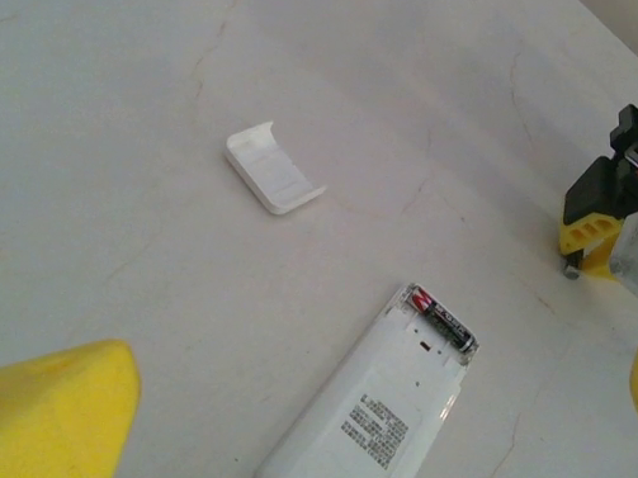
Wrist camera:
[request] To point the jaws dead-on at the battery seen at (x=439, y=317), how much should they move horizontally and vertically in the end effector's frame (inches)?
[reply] Right by 1.2 inches; down by 4.3 inches
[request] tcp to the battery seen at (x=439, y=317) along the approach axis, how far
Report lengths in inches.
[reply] About 5.4 inches
